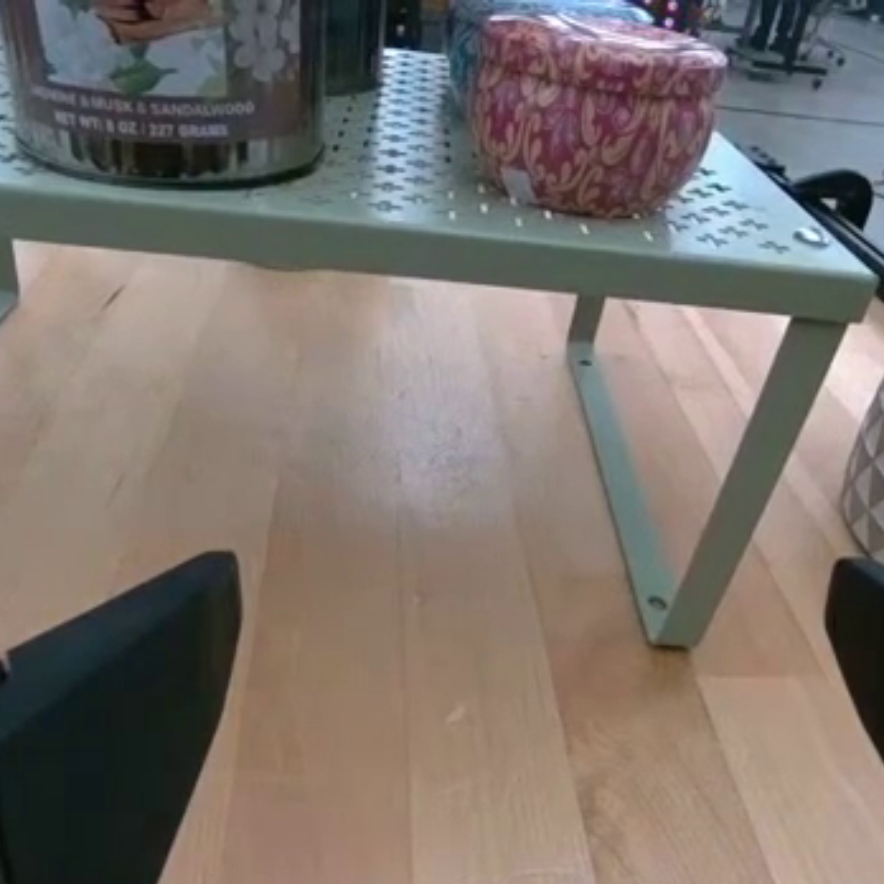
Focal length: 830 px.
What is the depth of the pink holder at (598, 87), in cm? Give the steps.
Physical span ≈ 5.8 cm
Edge pixels: (473, 94), (708, 137)
Span in the image = √((708 − 473)² + (137 − 94)²) = 239 px
Depth = focal length × physical span / span in the image = 830 × 5.8 / 239 = 20.1 cm
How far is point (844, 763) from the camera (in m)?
0.244
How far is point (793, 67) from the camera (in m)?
3.995
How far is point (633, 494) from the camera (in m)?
0.337
